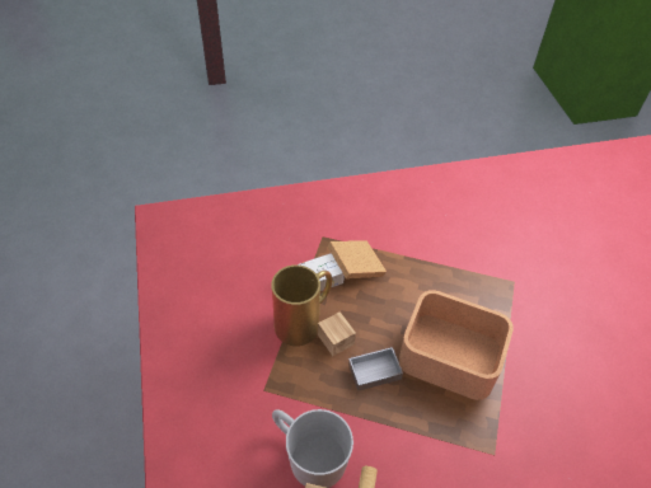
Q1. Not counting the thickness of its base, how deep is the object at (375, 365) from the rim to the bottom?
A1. approx. 0.7 inches

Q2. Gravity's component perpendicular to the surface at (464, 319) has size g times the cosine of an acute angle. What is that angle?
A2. approx. 89 deg

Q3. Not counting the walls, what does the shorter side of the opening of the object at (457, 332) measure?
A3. approx. 4.1 inches

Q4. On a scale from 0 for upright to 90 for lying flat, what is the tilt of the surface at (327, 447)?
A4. approx. 90 deg

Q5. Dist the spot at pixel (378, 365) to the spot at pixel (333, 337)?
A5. approx. 3.2 inches

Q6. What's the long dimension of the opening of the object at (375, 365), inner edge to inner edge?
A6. approx. 2.6 inches

